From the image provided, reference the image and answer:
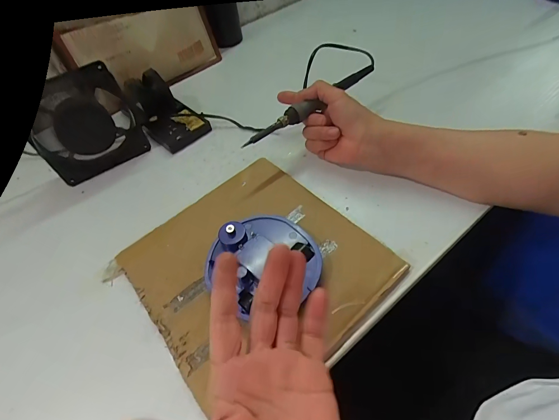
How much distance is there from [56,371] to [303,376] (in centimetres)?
24.2

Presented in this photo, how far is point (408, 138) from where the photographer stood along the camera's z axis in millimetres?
348

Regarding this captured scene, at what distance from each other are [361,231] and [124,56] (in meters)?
0.45

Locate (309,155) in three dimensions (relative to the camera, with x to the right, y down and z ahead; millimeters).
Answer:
(39, -70, 413)

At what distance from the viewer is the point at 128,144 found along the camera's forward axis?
46.8 cm

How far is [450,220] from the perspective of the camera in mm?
348

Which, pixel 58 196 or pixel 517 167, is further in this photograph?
pixel 58 196

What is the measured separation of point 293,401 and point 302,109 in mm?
303

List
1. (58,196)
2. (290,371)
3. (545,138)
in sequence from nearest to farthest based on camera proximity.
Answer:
(290,371) < (545,138) < (58,196)

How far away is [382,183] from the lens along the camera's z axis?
1.246 ft

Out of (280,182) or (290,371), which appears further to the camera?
(280,182)

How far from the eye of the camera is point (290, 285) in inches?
8.57

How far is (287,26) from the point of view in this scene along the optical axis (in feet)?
1.85

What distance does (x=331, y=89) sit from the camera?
365 millimetres

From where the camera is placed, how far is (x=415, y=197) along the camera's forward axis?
1.187 ft

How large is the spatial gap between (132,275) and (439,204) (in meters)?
0.34

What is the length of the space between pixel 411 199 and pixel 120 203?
0.36 meters

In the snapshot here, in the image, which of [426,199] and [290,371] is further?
[426,199]

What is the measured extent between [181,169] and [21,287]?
0.715 ft

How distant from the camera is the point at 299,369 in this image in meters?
0.20

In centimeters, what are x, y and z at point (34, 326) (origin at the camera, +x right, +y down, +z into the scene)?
(-24.6, 11.6, 32.0)

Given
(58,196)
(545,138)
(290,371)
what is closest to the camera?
(290,371)

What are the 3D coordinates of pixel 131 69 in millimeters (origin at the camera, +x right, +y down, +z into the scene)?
(-237, -224, 509)
